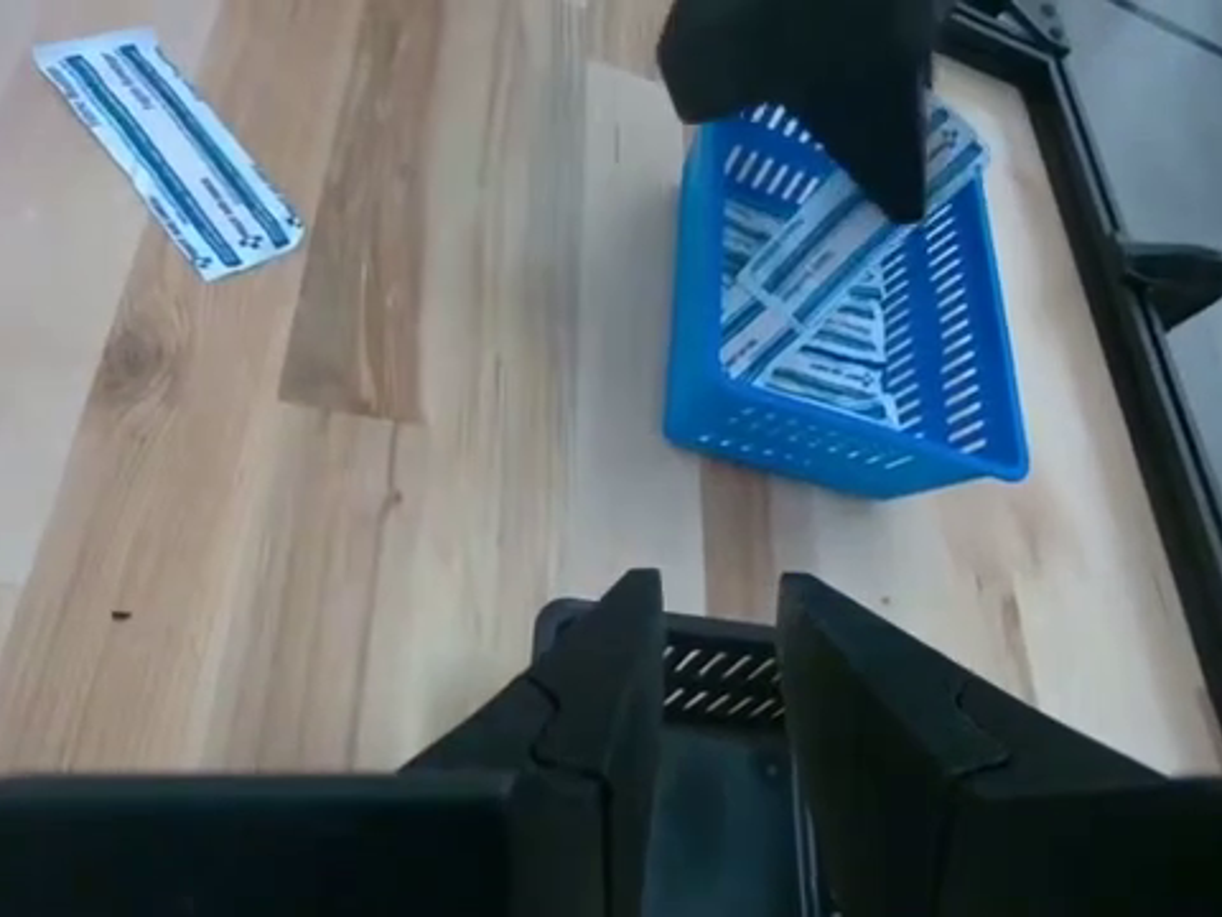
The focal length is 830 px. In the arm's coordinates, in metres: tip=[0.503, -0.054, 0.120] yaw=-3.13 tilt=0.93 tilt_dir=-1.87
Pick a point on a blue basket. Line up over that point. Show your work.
Blue basket: pixel (757, 156)
Where the gripper would land: (488, 755)
Gap right in the image: about 0.078 m
Gap up in the image: about 0.226 m
Image right, in the arm's axes = (cos(yaw), sin(yaw)) = (cos(-3.13), sin(-3.13)) = (-1.000, -0.012)
Image up, in the arm's axes = (-sin(yaw), cos(yaw)) = (0.012, -1.000)
Move = gap right * image right + gap up * image up = 0.078 * (-1.000, -0.012) + 0.226 * (0.012, -1.000) = (-0.075, -0.227) m
New position = tip + move = (0.503, -0.054) + (-0.075, -0.227) = (0.428, -0.281) m
Length of the move = sqrt((-0.075)^2 + (-0.227)^2) = 0.239 m
Already lined up (within 0.02 m)? 0.239 >= 0.02, so no
